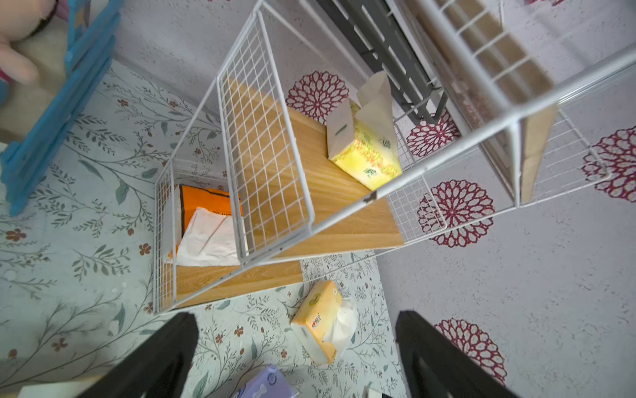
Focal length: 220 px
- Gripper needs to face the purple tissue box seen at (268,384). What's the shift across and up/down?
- Move 0.051 meters to the left and 0.300 meters down.
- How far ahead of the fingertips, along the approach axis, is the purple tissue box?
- Approximately 0.118 meters.
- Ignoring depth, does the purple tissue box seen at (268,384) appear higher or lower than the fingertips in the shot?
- In the shot, the purple tissue box seen at (268,384) appears lower than the fingertips.
